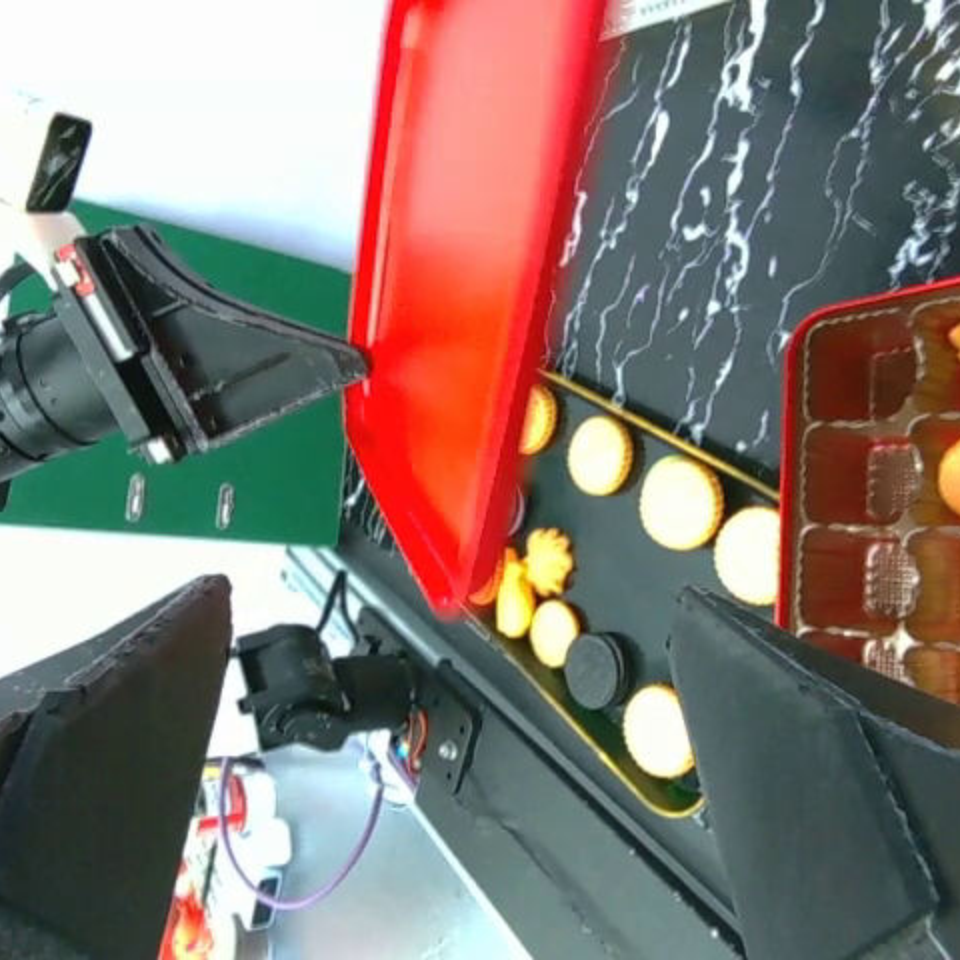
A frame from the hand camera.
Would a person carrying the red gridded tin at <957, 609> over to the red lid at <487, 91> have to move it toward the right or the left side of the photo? left
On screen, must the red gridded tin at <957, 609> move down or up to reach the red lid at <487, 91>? up
